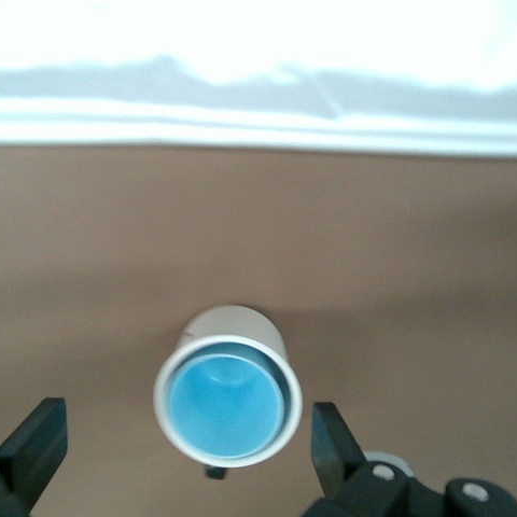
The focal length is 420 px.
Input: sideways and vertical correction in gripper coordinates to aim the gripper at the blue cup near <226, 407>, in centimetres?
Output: 1.7 cm to the right; 5.1 cm down
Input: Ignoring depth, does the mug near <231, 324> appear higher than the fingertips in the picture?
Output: yes
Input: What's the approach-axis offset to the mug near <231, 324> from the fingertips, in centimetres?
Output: ~11.6 cm
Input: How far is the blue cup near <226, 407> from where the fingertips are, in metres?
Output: ~0.136 m
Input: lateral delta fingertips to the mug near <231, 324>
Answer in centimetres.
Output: 2.0 cm to the right
